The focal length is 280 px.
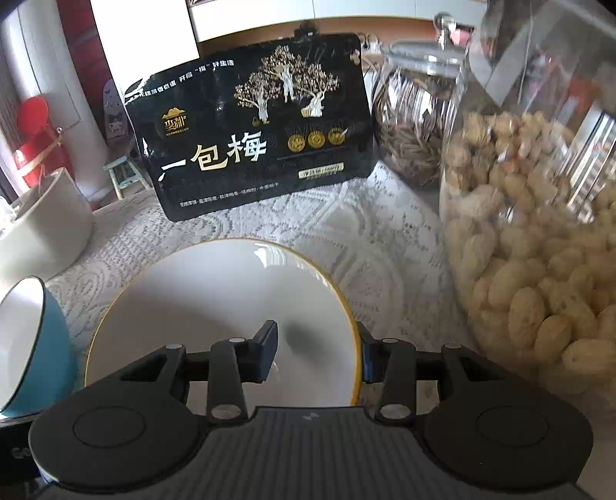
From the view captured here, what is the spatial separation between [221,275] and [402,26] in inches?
75.03

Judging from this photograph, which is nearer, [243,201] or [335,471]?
[335,471]

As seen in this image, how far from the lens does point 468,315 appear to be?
5.69 inches

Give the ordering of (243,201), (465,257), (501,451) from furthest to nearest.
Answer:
(243,201), (465,257), (501,451)

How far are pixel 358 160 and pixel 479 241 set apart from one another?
19.1 centimetres

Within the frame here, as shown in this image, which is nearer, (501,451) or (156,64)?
(501,451)

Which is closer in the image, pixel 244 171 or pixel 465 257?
pixel 465 257

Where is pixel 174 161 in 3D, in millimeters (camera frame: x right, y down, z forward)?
(-140, -101, 259)

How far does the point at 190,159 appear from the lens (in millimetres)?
261

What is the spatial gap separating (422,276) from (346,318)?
118 mm

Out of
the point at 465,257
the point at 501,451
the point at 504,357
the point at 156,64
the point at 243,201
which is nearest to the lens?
the point at 501,451

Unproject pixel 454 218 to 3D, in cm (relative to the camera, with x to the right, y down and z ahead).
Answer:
(8.1, -2.3, 14.5)

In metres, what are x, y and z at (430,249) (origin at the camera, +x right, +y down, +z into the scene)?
(0.099, -0.008, 0.224)

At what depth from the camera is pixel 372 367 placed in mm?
94

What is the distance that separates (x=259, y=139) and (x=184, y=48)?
4.069ft

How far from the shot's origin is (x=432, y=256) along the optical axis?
21.9cm

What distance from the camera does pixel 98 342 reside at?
4.78 inches

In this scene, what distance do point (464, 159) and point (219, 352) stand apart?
0.505ft

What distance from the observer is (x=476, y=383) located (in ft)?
0.200

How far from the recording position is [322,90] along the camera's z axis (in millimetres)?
243

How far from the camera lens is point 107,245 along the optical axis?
0.300 metres

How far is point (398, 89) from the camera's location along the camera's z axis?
0.241 meters

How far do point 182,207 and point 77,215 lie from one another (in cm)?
16.3
